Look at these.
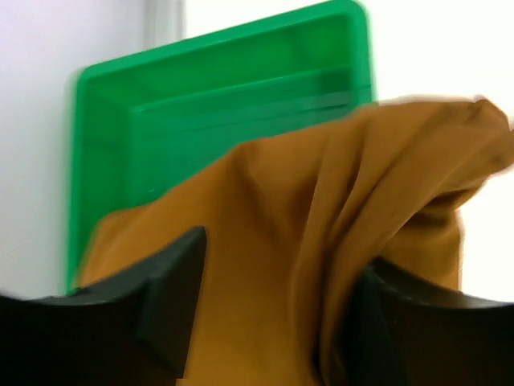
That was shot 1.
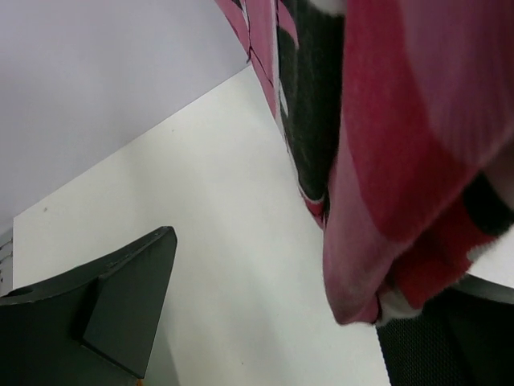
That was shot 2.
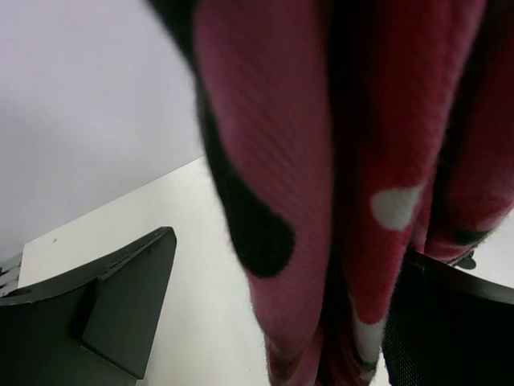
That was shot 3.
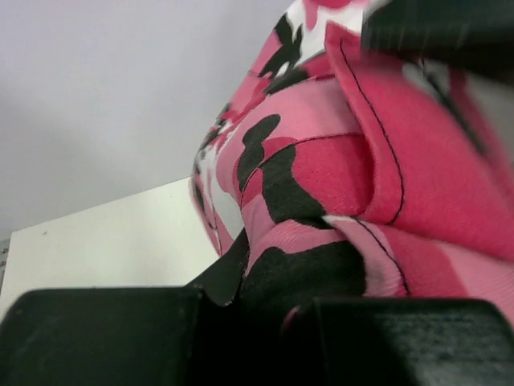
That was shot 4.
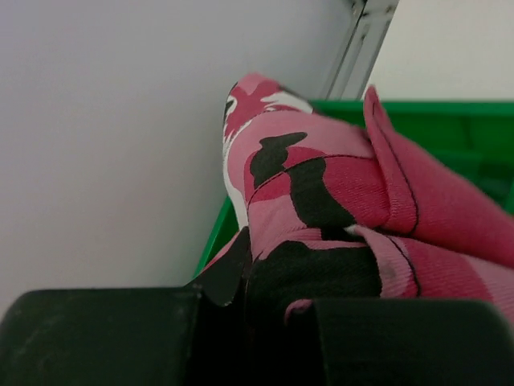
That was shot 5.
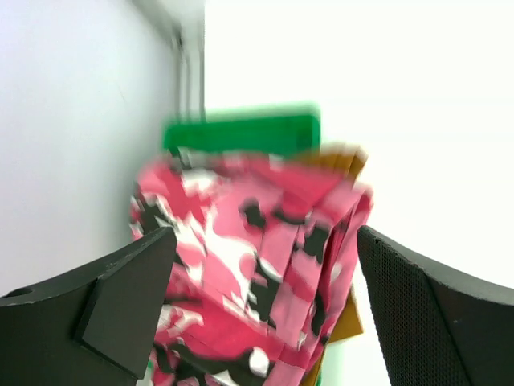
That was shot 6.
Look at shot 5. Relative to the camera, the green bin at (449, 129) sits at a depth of 0.232 metres.
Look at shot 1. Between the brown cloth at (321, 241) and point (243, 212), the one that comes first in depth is the brown cloth at (321, 241).
